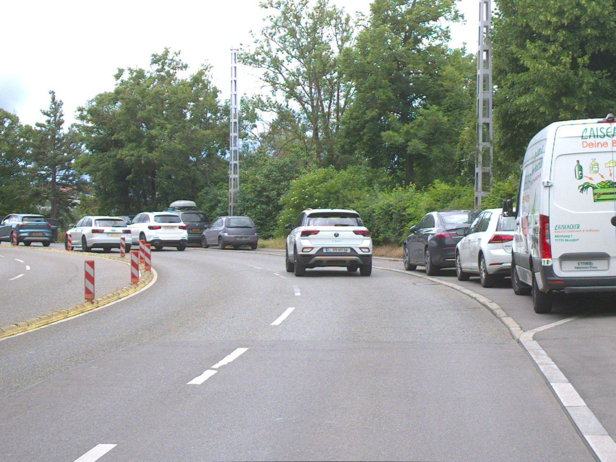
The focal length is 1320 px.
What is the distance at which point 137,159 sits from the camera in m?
67.3

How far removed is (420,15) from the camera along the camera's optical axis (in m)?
51.6

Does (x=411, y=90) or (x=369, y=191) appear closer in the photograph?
(x=411, y=90)

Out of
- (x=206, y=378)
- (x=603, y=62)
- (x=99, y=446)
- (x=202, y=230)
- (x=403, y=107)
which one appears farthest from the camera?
(x=202, y=230)

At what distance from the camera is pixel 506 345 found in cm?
1498

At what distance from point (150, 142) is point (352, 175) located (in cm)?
1344

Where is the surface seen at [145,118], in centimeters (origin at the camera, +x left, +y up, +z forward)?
(830, 572, 6752)

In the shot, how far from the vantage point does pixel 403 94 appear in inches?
1962

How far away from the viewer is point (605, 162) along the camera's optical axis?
1710 cm

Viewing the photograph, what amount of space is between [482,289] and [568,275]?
6.83 metres

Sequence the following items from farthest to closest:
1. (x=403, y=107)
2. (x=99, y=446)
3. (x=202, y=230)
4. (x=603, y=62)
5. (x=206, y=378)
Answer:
(x=202, y=230), (x=403, y=107), (x=603, y=62), (x=206, y=378), (x=99, y=446)

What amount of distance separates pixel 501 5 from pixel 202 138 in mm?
30366

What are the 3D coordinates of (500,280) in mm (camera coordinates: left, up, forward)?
(-3515, -906, 24042)

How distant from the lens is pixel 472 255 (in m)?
26.6

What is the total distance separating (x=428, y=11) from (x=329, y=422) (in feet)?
146

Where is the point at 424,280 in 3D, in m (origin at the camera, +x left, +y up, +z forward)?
(-2.51, -1.06, 28.27)

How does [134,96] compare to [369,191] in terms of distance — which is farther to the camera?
[134,96]

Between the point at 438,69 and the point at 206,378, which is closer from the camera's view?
the point at 206,378

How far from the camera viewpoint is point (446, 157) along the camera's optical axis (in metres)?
48.1

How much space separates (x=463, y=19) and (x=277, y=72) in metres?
19.4

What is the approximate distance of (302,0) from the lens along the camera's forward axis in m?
66.0

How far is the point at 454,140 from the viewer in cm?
4879

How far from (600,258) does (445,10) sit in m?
35.5
